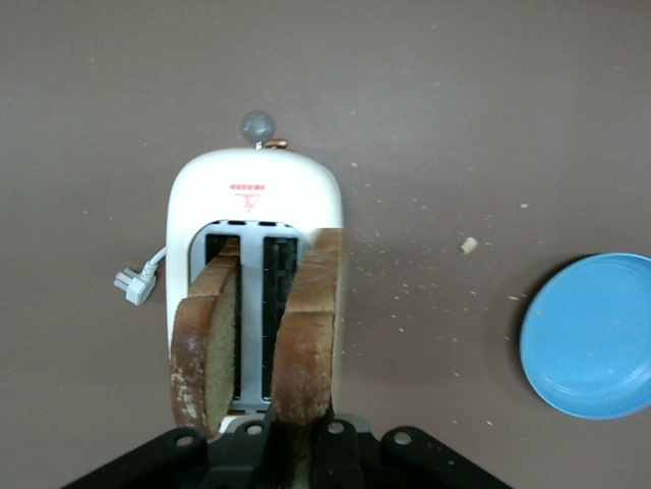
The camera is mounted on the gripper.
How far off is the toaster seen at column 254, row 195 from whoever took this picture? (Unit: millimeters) 270 mm.
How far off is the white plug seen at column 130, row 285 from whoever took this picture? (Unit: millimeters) 416 mm.
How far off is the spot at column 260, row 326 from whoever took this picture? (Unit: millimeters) 294 mm.
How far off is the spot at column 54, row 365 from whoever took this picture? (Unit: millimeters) 458 mm.
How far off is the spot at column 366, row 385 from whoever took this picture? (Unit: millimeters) 470 mm.
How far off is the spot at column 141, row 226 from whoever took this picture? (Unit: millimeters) 432 mm.
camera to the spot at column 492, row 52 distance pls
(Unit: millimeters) 408 mm.
